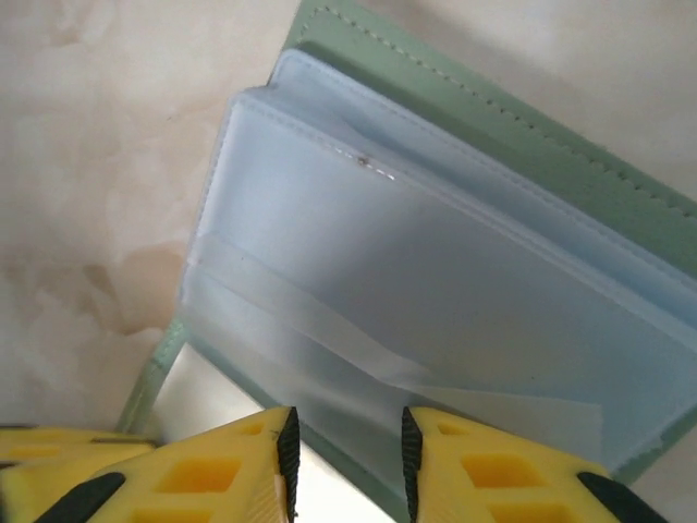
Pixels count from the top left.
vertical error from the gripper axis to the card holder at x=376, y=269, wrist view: 0.035 m up
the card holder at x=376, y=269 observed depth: 0.085 m
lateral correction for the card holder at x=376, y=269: 0.005 m right
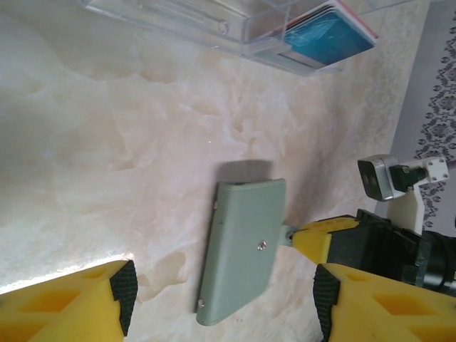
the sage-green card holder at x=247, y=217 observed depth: 0.199 m
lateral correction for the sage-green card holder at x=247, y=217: 0.016 m right
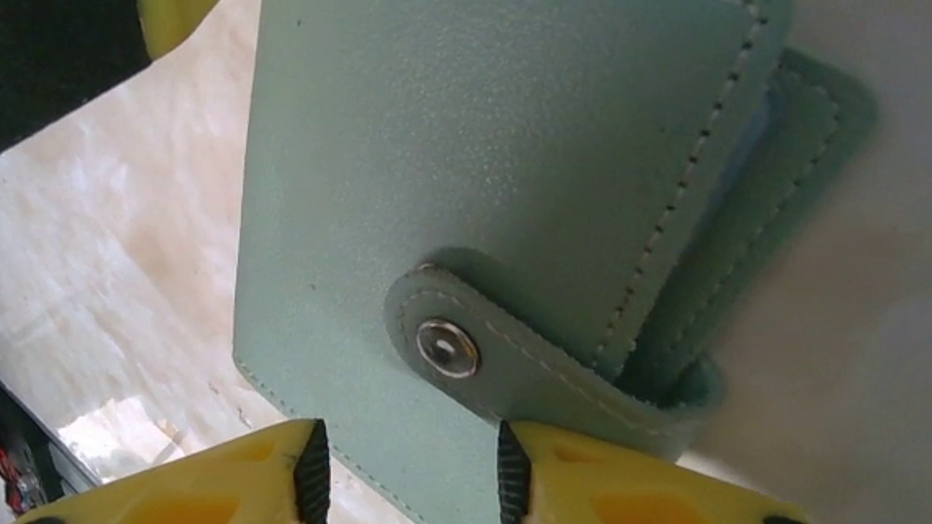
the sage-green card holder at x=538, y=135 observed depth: 0.072 m
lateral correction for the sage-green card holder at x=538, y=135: 0.014 m right
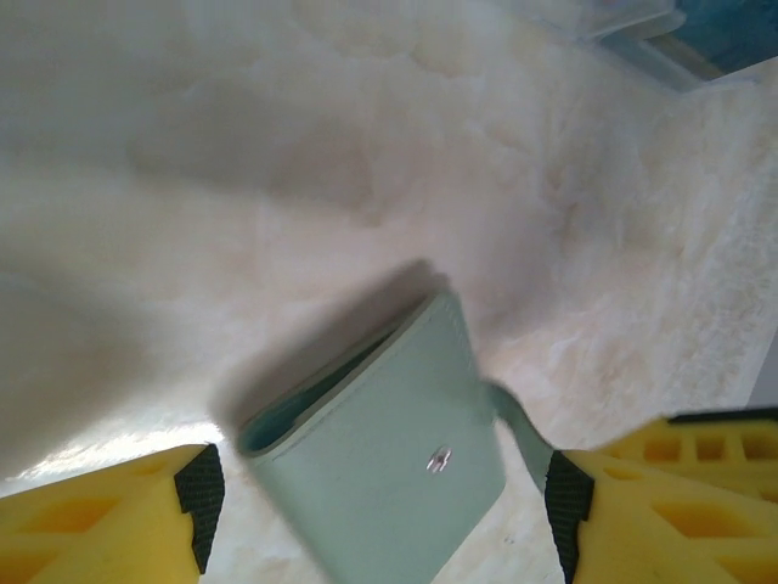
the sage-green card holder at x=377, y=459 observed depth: 0.137 m
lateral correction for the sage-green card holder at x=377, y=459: 0.002 m left
